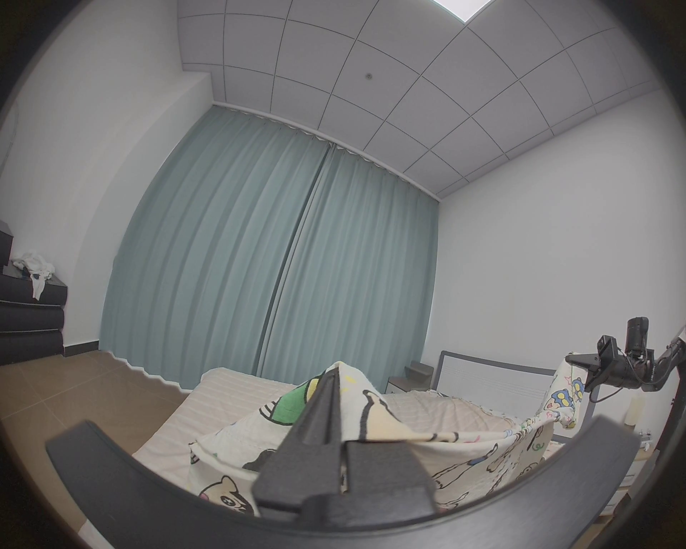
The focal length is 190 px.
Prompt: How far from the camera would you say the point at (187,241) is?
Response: Approximately 51 in.

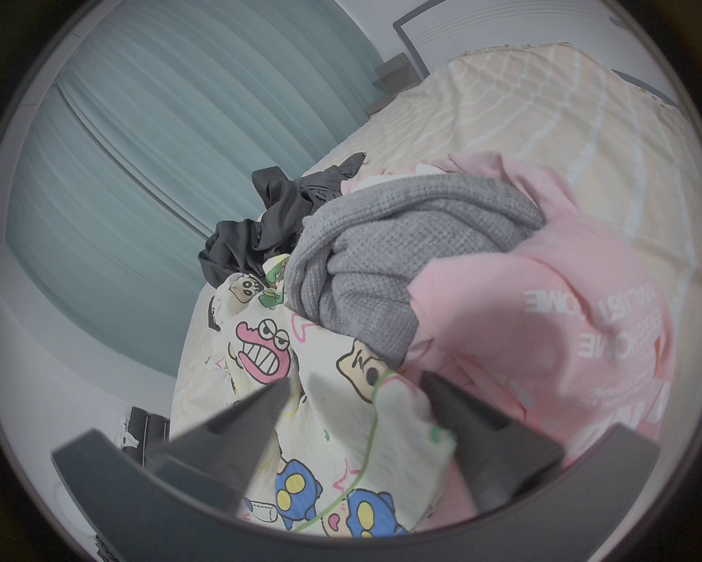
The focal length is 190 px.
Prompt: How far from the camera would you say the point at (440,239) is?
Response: Approximately 3 in.

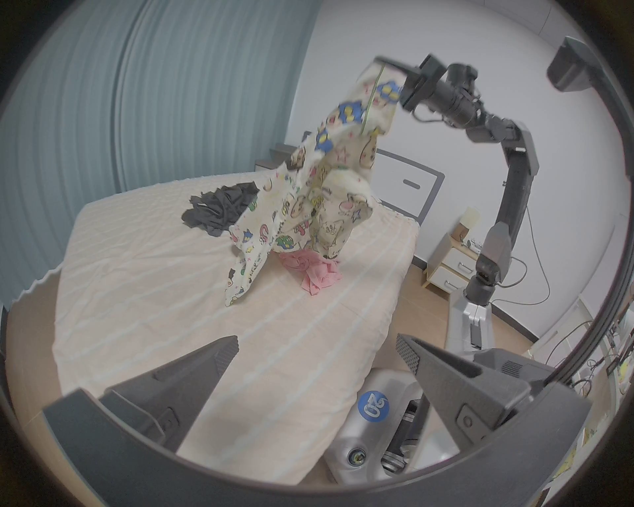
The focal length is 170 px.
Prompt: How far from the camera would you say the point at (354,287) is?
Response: Approximately 20 in.

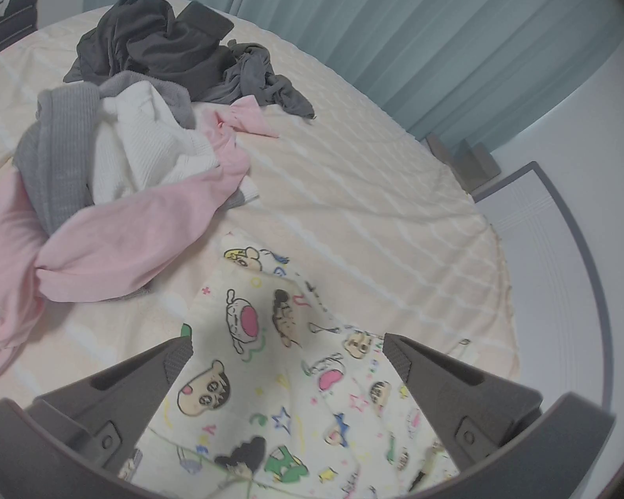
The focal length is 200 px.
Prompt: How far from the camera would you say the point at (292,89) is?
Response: Approximately 14 in.

